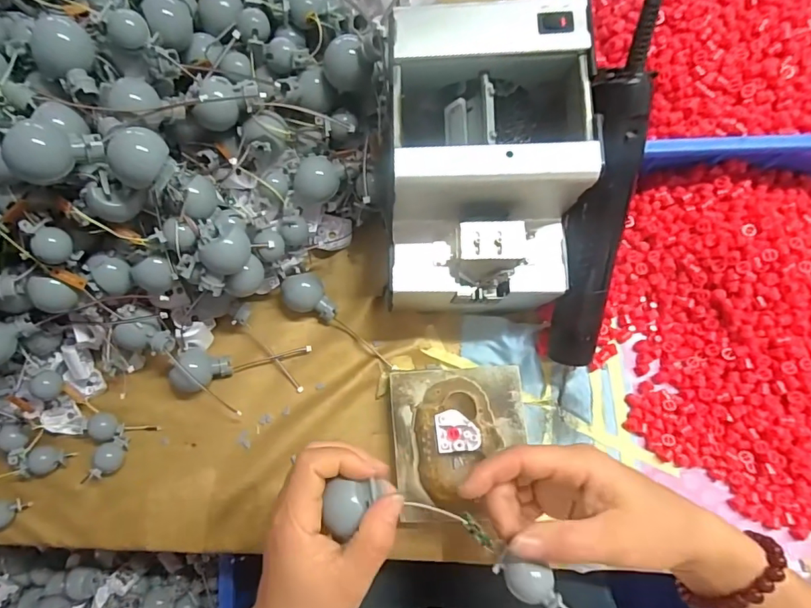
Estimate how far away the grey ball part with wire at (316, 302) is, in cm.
40.2
